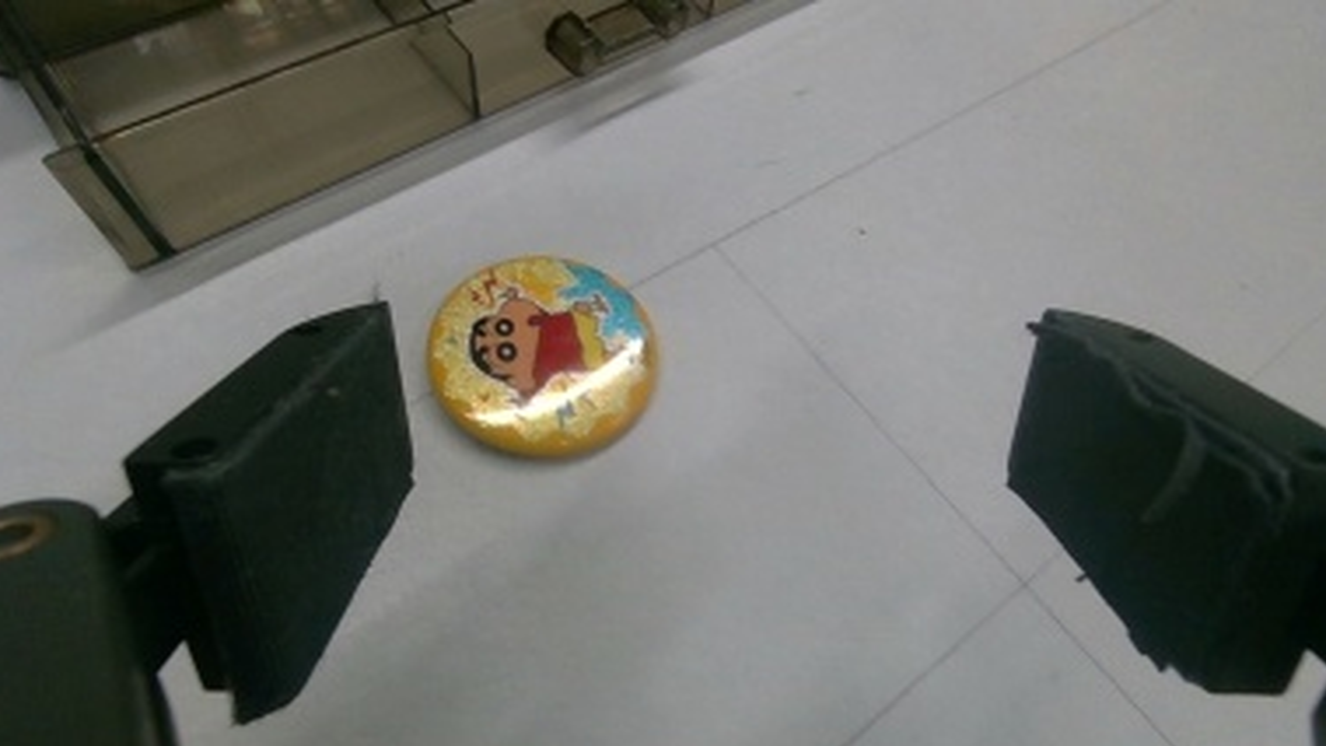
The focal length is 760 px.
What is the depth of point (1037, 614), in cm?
13.5
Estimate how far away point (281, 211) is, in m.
0.159
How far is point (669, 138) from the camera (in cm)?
18.1
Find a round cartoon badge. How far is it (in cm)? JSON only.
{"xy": [540, 330], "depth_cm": 14.5}
